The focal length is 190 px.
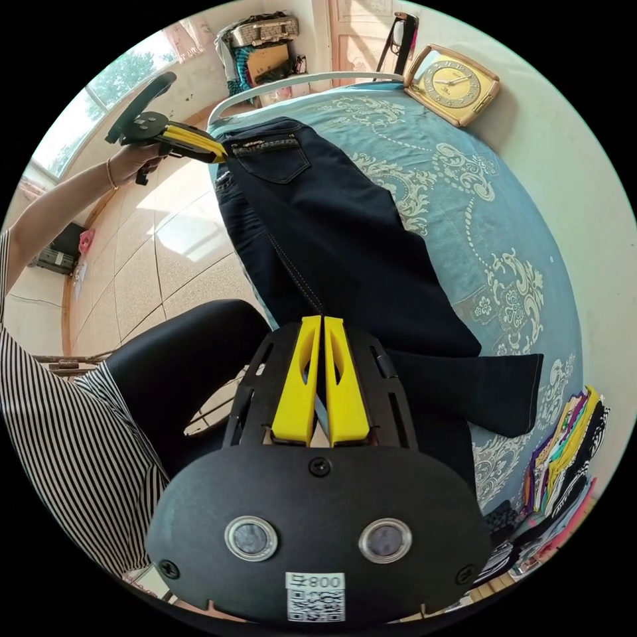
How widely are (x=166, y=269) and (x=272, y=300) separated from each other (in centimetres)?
119.2

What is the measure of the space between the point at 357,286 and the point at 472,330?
258 millimetres

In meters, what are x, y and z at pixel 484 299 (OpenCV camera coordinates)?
(0.356, -0.056, 0.309)

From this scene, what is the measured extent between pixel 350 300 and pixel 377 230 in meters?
0.143

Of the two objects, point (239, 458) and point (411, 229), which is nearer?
point (239, 458)

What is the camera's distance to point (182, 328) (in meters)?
0.257

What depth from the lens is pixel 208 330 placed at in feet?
0.900

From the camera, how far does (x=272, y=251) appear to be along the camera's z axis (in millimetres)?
320

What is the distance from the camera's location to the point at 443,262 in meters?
0.320

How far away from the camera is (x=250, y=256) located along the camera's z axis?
0.324 meters

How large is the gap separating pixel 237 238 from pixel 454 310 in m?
0.449

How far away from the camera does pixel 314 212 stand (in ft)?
1.038

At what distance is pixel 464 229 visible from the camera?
323mm

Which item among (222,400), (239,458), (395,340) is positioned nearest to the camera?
(239,458)

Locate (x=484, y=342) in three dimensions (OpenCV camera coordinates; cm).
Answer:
(34.6, 3.5, 30.1)

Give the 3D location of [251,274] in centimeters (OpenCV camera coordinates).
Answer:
(-12.6, -9.3, 32.2)

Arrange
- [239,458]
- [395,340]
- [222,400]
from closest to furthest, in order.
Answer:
[239,458] → [395,340] → [222,400]

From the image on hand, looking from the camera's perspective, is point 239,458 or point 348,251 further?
point 348,251

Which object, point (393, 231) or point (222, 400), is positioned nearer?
point (393, 231)

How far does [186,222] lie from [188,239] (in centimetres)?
16.7

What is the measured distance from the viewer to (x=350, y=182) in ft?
1.027

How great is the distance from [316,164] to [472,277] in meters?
0.417

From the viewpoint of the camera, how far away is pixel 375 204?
308mm
